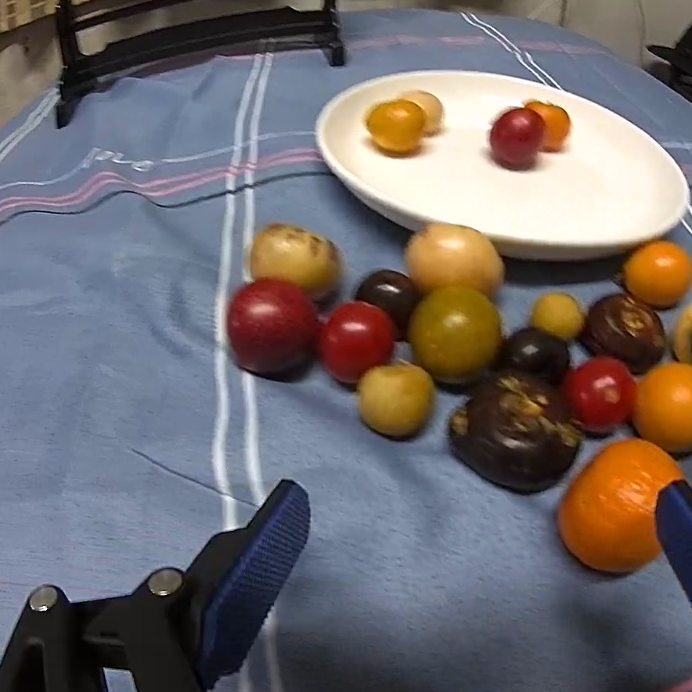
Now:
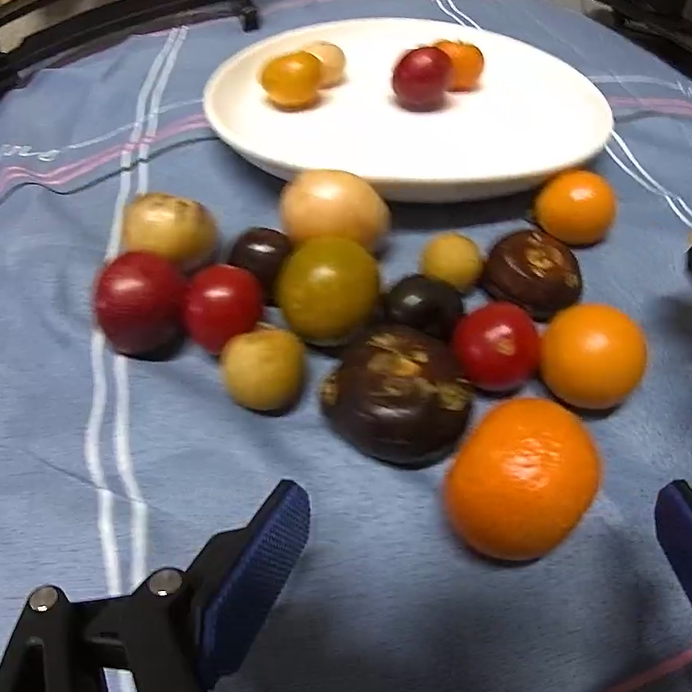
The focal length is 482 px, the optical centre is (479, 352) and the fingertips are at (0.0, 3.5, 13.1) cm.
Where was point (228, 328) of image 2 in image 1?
[364, 359]
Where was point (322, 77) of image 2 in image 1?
[424, 126]
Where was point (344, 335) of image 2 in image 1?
[467, 375]
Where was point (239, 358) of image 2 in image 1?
[379, 388]
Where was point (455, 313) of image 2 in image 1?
[564, 362]
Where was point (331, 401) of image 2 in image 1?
[462, 432]
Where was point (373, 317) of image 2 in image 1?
[496, 361]
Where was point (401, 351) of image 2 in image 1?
[525, 393]
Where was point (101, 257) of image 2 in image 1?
[216, 276]
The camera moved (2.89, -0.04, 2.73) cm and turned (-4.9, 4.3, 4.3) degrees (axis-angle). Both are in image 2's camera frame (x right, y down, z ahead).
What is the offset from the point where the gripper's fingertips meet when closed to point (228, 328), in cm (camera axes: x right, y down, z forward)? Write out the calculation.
Same point in image 1: (364, 359)
Lens distortion: too large to triangulate
Estimated depth ≈ 14.9 cm
Right of the camera ≈ -8.6 cm
Down from the camera ≈ -0.8 cm
From the fingertips = (right, down, depth) - fingertips = (-8.6, -0.8, 14.9) - (0.0, 3.5, 13.1) = (-8.6, -4.3, 1.8) cm
If I closed now, would that point be between the fingertips? no
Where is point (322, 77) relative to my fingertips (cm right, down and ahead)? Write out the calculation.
Same point in image 1: (424, 126)
Lens distortion: too large to triangulate
Estimated depth ≈ 25.8 cm
Right of the camera ≈ -10.0 cm
Down from the camera ≈ -17.4 cm
From the fingertips = (right, down, depth) - fingertips = (-10.0, -17.4, 25.8) - (0.0, 3.5, 13.1) = (-10.0, -20.9, 12.7) cm
If I closed now, would that point be between the fingertips? no
